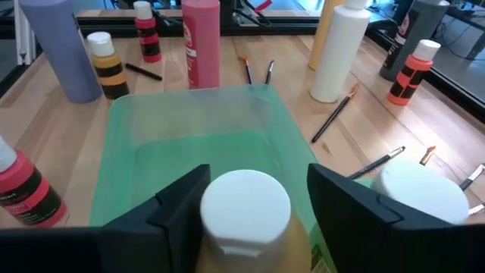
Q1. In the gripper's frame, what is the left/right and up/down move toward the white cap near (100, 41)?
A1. 18.5 cm left and 5.7 cm up

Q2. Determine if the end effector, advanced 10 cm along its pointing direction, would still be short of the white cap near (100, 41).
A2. yep

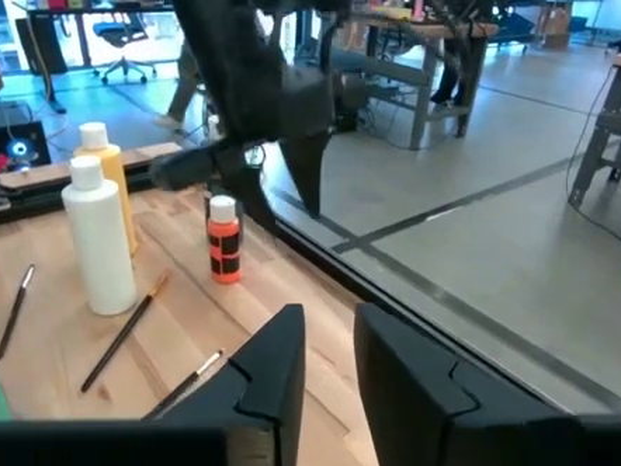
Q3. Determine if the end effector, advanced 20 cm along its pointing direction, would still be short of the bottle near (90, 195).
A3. yep

